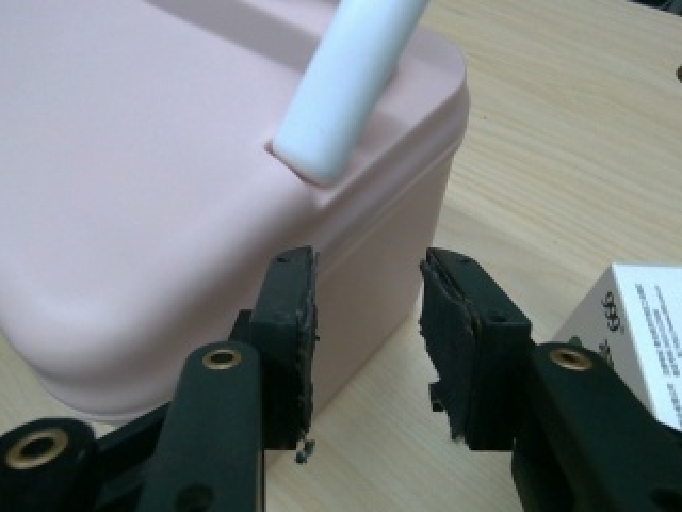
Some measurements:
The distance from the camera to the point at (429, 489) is 21 centimetres.
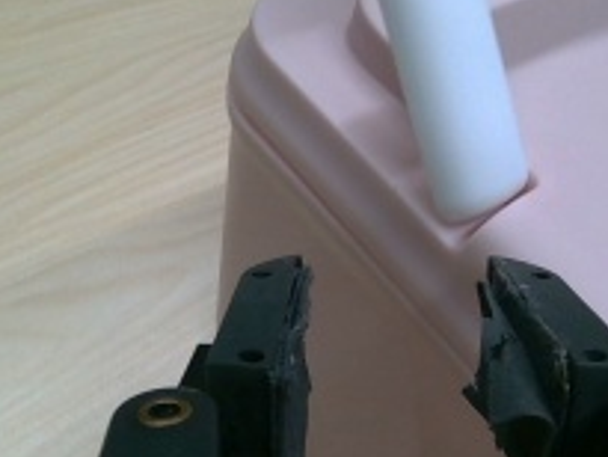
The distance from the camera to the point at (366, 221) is 13 centimetres.
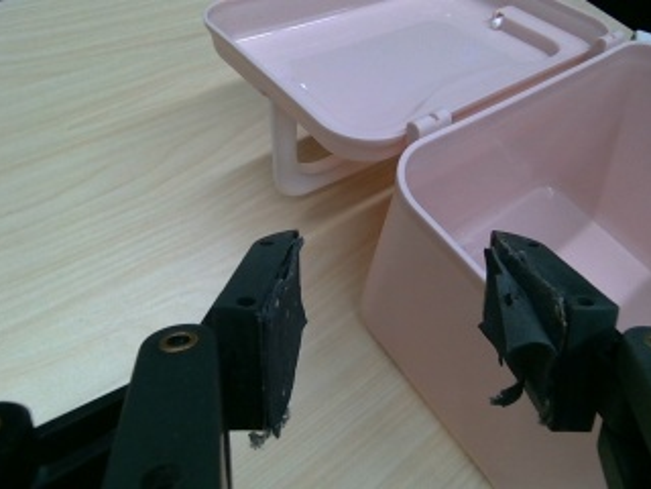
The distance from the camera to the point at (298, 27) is 29 centimetres.
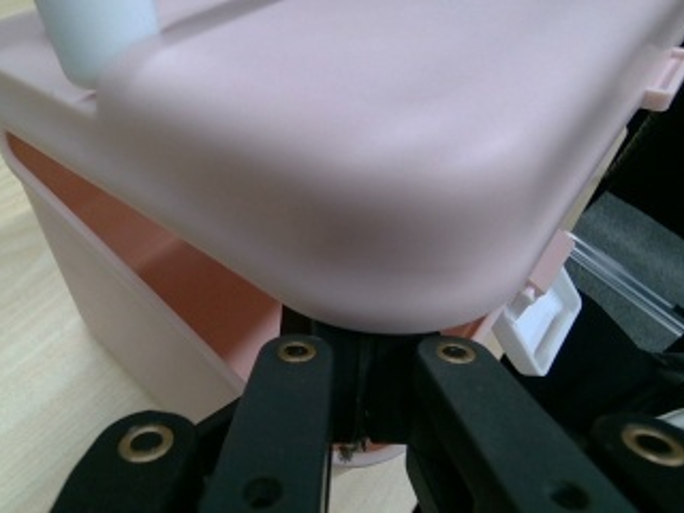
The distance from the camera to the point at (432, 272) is 7 centimetres.
